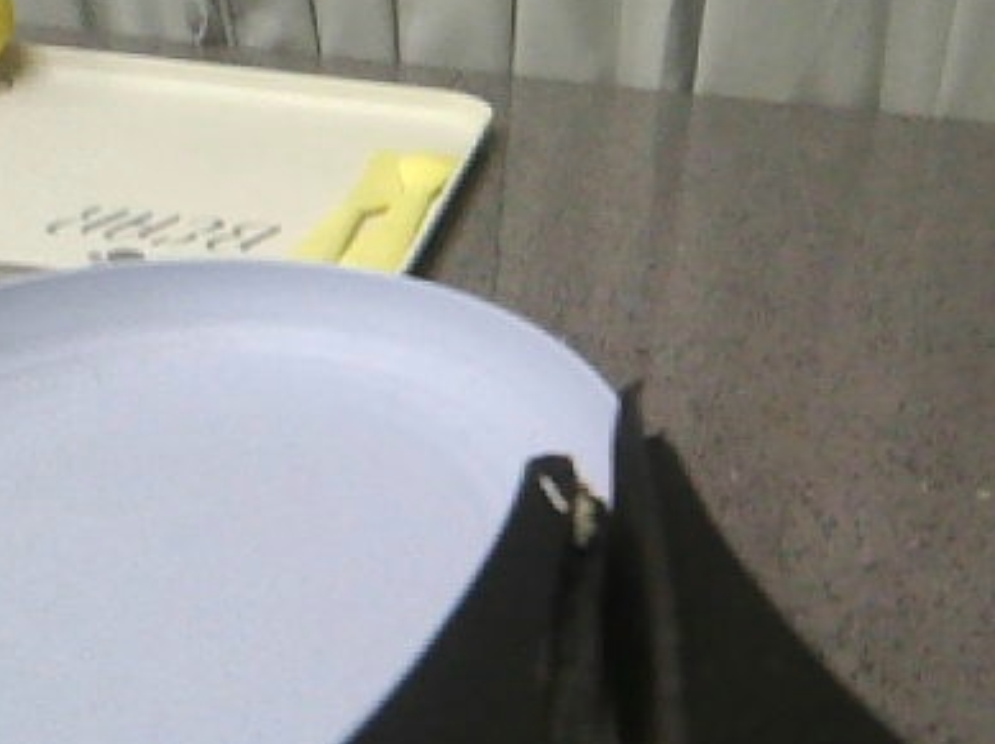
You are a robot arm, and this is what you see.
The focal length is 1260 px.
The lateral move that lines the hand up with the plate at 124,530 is 5 in left.
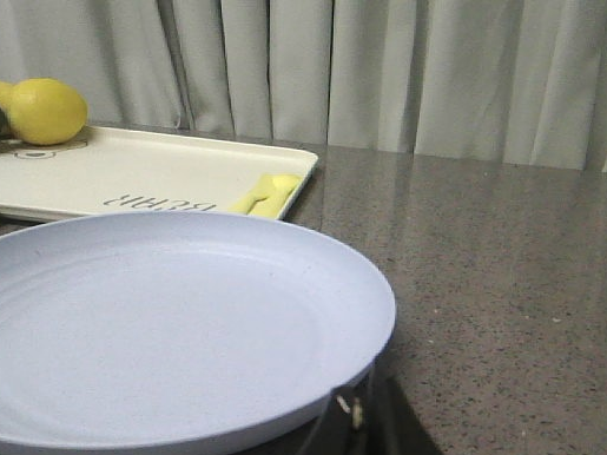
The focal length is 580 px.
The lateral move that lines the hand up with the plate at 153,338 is 4 in left.
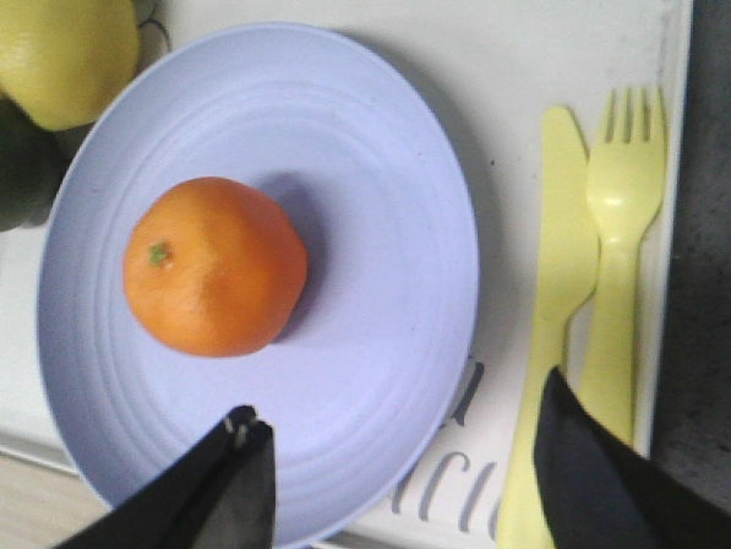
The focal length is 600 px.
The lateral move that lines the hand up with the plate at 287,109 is 2 in left.
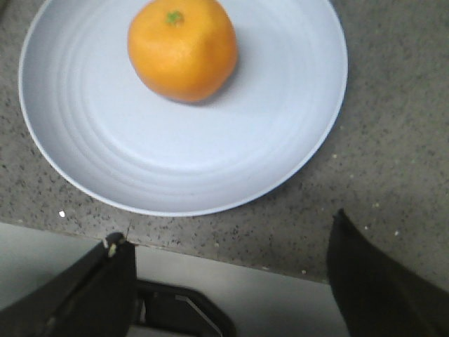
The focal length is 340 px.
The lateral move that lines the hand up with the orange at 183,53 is 1 in left.
